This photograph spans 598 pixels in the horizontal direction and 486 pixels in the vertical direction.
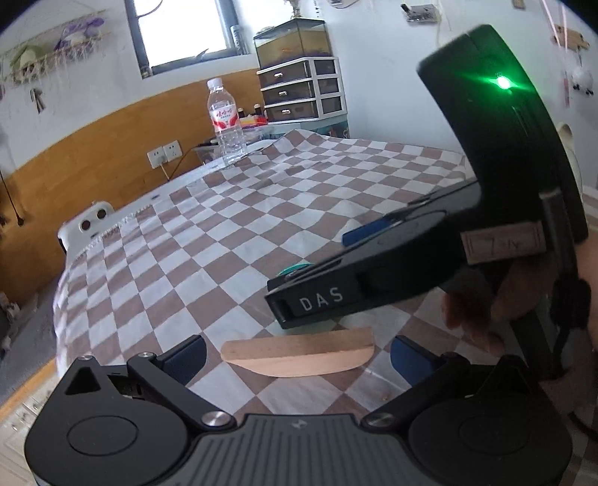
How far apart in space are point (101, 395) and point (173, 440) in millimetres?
31

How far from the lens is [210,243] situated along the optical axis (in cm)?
32.3

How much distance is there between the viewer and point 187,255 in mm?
314

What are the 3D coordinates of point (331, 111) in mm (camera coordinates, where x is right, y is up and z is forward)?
(141, 695, 1051)

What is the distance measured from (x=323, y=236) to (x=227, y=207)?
0.611 ft

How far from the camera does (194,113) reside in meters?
1.15

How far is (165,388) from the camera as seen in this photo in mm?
73

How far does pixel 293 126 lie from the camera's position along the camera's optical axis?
3.487ft

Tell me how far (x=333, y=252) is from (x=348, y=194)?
13.1cm

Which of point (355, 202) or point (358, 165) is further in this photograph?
point (358, 165)

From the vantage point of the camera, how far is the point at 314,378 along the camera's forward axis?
158mm

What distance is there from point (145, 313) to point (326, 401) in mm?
193

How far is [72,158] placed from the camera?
825 millimetres

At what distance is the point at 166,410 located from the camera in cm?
6.1

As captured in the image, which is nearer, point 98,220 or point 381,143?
point 381,143

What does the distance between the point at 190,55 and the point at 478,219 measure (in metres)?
1.62

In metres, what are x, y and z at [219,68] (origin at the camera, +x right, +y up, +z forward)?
(-0.418, 1.086, 1.145)

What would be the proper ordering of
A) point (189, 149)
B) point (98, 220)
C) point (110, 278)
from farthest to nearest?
point (189, 149) > point (98, 220) > point (110, 278)

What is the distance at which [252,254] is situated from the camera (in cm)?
28.3

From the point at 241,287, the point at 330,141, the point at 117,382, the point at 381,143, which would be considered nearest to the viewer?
the point at 117,382

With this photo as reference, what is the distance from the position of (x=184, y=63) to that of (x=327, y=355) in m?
1.54

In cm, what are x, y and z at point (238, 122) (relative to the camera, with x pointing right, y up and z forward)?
(-12.8, 32.0, 52.5)

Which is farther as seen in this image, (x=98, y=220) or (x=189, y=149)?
(x=189, y=149)
